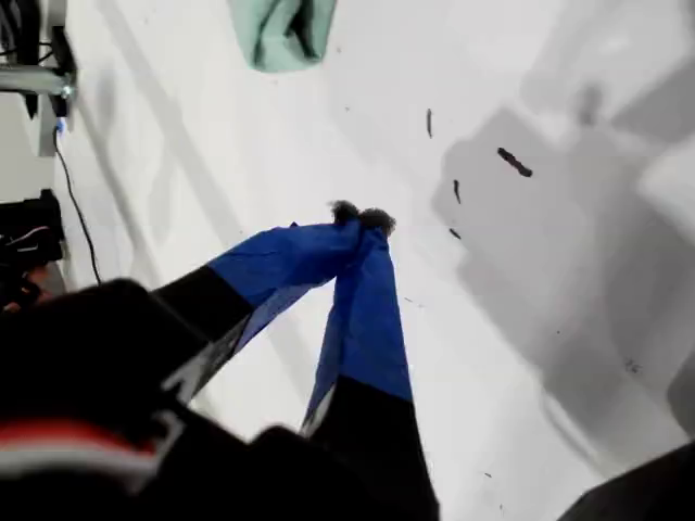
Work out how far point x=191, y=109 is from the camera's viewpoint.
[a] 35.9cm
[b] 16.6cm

a

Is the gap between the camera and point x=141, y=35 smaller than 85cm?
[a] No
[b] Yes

b

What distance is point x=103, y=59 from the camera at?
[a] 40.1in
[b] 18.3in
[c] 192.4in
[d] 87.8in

b

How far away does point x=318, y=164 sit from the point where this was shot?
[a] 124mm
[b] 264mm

b

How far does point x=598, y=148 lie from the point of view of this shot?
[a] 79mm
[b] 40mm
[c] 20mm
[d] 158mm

d

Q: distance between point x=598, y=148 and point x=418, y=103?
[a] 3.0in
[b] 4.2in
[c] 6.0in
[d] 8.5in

a

